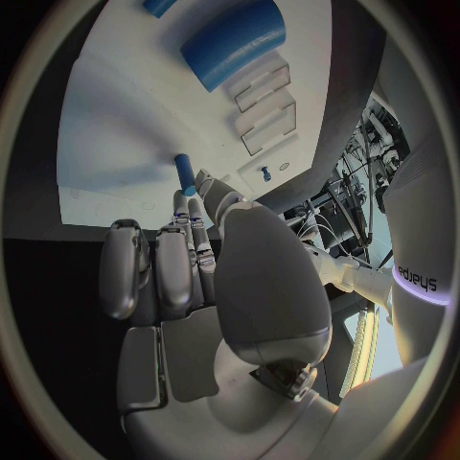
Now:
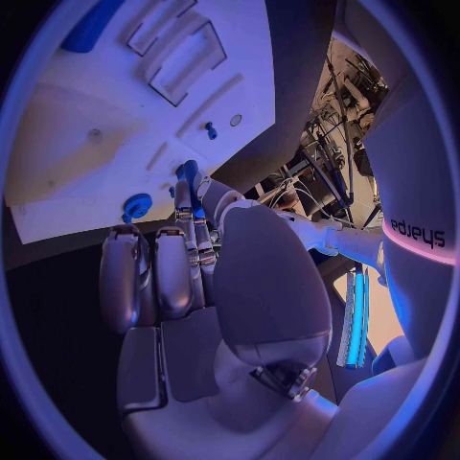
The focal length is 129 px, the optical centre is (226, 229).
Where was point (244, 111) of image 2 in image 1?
[292, 160]
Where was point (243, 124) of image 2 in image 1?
[288, 169]
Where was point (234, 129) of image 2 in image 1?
[280, 173]
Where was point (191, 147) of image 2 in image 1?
[245, 181]
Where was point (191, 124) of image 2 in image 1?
[252, 165]
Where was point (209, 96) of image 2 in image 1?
[271, 147]
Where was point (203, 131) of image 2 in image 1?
[259, 173]
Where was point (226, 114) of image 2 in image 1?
[279, 162]
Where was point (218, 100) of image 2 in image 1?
[276, 151]
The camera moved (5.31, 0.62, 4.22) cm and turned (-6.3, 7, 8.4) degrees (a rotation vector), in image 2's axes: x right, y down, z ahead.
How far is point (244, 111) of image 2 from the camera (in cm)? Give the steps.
In image 1: (292, 160)
Lens distortion: too large to triangulate
Estimated depth: about 18.0 cm
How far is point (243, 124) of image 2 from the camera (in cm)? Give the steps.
In image 1: (288, 169)
Lens distortion: too large to triangulate
Estimated depth: about 20.7 cm
